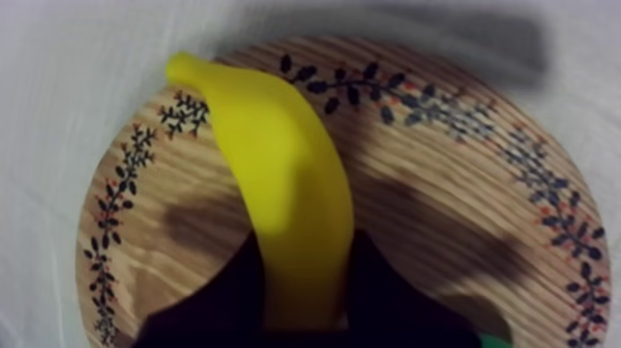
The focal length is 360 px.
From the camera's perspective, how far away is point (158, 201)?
16.8 centimetres

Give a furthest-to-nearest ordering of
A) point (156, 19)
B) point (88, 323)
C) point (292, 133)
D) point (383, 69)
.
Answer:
point (88, 323)
point (156, 19)
point (383, 69)
point (292, 133)

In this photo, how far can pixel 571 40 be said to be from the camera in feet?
0.416

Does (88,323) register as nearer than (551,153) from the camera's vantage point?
No

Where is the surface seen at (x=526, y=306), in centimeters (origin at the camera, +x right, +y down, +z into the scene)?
(9.5, 6.1, 13.8)

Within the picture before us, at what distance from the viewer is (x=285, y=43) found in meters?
0.141

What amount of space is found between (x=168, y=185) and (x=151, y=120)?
0.033m

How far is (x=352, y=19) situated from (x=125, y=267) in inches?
6.90

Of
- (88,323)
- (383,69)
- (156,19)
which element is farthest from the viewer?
(88,323)

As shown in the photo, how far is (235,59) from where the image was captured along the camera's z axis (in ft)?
0.478

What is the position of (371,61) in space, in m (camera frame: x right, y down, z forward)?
(0.020, -0.045, 0.136)

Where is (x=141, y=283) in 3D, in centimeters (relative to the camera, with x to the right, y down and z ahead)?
(-10.1, 6.1, 17.8)

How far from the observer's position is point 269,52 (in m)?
0.143

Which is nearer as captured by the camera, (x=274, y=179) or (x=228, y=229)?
(x=274, y=179)

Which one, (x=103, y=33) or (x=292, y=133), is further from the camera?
(x=103, y=33)

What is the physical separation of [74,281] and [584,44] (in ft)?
1.075

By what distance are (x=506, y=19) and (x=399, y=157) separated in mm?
80

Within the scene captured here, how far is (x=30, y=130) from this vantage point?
19.0 cm

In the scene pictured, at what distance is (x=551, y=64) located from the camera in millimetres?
131

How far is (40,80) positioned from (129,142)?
0.108 meters

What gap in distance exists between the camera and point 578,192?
4.91 inches

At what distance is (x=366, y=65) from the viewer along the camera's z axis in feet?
0.449

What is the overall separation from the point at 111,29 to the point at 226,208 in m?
0.125
